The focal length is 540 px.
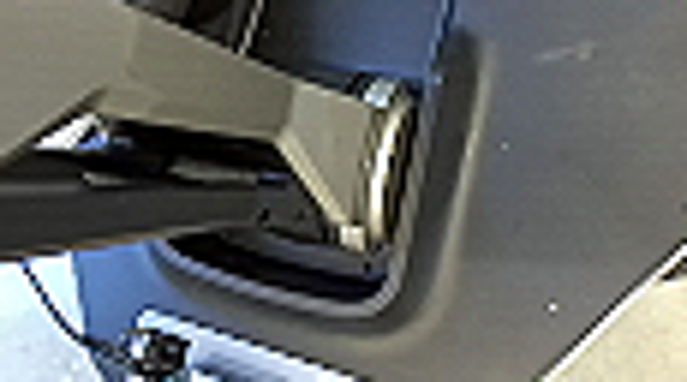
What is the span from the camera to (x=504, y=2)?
38.3cm

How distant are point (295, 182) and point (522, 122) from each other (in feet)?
0.57

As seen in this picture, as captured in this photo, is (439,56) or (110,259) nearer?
(439,56)

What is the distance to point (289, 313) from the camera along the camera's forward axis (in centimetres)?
45.4

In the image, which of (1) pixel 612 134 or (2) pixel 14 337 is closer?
(1) pixel 612 134

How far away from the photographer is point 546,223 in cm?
36.5

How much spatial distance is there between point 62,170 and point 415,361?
272mm

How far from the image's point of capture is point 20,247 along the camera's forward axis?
0.17 metres

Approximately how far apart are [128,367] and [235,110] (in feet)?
1.18

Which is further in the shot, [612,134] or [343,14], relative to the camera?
[343,14]

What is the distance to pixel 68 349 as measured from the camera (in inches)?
37.52

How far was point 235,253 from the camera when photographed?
50.1 centimetres

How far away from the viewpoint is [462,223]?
38.0cm

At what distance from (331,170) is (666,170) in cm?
21.9

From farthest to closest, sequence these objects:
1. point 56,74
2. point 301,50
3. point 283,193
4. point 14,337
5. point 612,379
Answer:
point 14,337
point 612,379
point 301,50
point 283,193
point 56,74

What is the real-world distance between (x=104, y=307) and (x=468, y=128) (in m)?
0.39

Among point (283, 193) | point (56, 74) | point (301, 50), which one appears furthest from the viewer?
point (301, 50)

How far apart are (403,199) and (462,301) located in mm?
84

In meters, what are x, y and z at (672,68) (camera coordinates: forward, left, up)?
(0.344, -0.216, 0.081)

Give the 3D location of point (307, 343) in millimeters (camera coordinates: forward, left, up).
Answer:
(447, 29, -124)

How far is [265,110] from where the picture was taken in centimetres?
25.5

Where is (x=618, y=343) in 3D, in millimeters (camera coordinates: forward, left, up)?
(620, -317, -176)

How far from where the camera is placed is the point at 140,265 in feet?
1.69
